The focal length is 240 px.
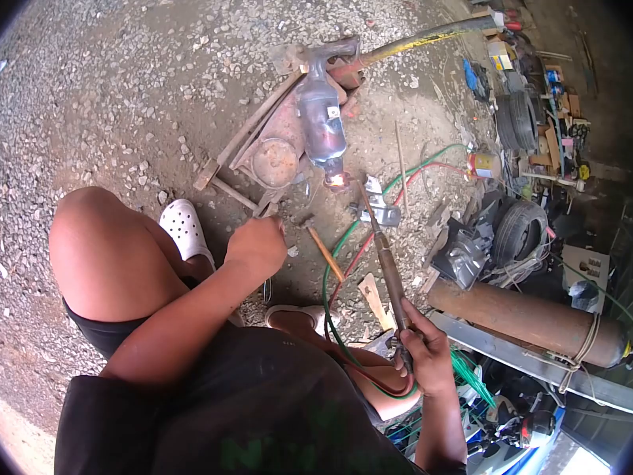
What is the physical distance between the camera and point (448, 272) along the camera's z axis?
110.3cm

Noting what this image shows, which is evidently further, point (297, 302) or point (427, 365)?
point (297, 302)

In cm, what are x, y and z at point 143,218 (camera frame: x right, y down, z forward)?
(-24.2, -2.8, 27.9)

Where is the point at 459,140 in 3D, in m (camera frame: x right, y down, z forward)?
(0.938, -0.640, 1.308)

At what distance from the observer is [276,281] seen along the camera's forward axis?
2.592 ft

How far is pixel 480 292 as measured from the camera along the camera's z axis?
0.99m

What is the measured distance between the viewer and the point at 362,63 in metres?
0.54

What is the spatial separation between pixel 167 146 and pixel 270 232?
465 millimetres

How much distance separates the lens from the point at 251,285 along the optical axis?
12.52 inches

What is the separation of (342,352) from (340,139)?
54.2 centimetres

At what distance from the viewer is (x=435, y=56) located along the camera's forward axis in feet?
3.72

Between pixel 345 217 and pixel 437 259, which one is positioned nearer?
pixel 345 217

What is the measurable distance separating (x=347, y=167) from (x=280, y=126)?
37.9 centimetres

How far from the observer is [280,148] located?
1.761ft

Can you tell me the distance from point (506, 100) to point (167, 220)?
272.6cm

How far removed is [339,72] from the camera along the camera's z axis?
61.1cm

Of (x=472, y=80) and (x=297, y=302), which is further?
(x=472, y=80)

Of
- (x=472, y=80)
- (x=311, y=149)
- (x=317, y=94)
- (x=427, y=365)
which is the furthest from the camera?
(x=472, y=80)

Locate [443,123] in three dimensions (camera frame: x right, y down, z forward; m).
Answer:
(0.758, -0.683, 1.194)

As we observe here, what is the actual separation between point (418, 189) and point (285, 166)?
0.81 metres

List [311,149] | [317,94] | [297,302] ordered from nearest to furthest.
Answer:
[317,94] < [311,149] < [297,302]

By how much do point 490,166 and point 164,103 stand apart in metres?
1.73

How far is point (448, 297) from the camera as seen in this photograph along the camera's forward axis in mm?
1183
